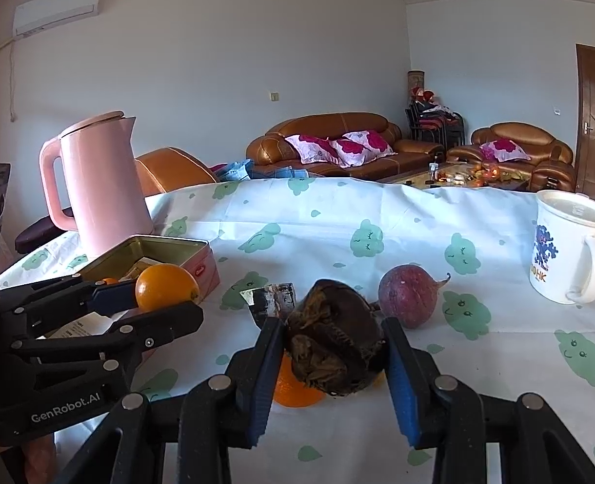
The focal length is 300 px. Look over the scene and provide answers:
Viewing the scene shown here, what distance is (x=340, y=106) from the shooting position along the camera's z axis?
130.64 inches

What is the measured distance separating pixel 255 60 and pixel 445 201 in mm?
2886

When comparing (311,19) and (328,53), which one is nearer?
(311,19)

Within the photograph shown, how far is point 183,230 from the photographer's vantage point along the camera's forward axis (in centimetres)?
47.9

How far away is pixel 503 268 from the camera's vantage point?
28.4cm

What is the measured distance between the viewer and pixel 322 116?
3.00 metres

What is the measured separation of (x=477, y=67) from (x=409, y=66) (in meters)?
1.11

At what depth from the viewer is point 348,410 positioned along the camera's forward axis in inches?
6.56

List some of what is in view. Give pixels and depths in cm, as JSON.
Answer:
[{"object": "purple passion fruit", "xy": [407, 295], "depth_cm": 21.1}, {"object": "dark wrinkled fruit", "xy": [334, 343], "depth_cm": 9.8}, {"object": "small wrapped packet", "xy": [270, 299], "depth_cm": 23.6}, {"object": "pink kettle", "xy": [101, 184], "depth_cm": 38.4}, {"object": "white mug", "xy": [567, 248], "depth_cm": 18.8}]

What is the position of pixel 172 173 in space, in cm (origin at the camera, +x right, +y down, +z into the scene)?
(-61.4, -33.3, 135.0)

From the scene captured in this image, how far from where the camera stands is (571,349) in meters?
0.15

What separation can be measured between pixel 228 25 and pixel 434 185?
239.4 cm

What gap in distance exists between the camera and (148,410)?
65 millimetres

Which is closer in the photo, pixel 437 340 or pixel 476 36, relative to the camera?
pixel 437 340

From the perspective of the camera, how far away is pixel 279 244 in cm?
39.5

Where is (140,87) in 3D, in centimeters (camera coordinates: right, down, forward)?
(-135.8, -128.9, 203.7)

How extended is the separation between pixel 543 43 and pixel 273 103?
11.632 ft

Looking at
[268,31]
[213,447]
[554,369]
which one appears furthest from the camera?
[268,31]
